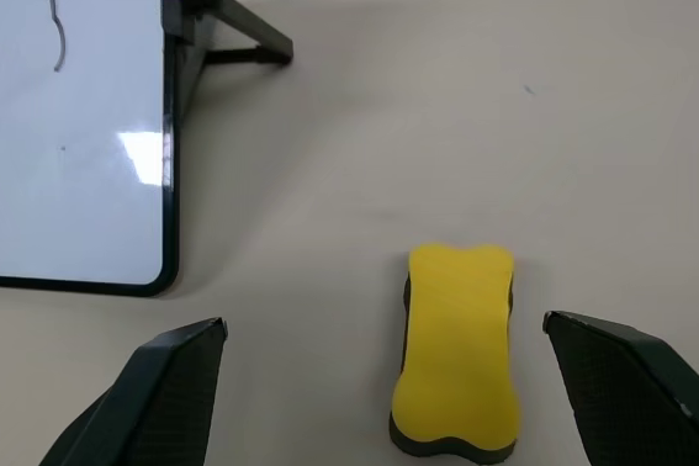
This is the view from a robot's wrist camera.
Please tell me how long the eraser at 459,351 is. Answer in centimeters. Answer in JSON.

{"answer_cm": 6.7}

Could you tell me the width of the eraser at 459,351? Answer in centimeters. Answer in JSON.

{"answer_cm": 3.3}

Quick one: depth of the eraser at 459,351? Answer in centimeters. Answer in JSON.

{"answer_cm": 15.1}

